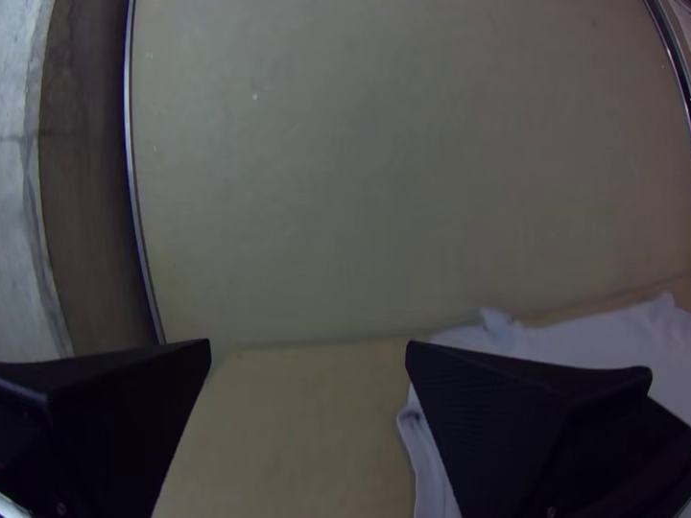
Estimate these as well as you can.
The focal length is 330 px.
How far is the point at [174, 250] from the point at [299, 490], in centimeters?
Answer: around 50.9 cm
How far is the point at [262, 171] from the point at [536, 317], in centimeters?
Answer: around 58.1 cm
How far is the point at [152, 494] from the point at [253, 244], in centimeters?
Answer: around 54.9 cm
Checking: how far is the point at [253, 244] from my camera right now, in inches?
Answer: around 23.0 in
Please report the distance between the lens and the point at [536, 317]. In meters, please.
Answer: around 0.561 m
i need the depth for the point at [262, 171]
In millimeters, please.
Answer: around 561 mm
